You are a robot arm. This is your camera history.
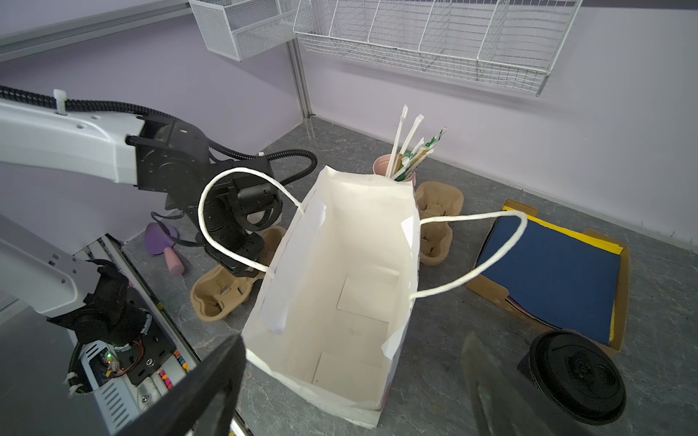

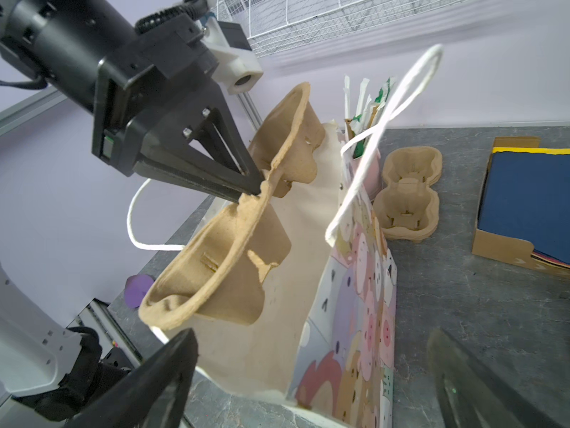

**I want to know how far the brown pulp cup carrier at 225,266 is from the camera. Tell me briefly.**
Around 13.5 centimetres.

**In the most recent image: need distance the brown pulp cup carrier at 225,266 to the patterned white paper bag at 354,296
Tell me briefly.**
I'd say 10.8 centimetres.

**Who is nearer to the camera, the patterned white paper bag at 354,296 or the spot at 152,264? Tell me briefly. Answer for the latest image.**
It's the patterned white paper bag at 354,296.

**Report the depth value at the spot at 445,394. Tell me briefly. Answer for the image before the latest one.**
I'd say 37.2 centimetres.

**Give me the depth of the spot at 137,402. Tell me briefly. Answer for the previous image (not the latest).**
Depth: 39.9 centimetres.

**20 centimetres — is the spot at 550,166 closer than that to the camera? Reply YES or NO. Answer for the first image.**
NO

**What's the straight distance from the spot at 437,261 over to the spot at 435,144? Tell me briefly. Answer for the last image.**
Best guess: 28.6 centimetres.

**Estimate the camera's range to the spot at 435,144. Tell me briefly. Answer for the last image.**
Maybe 51.1 centimetres.

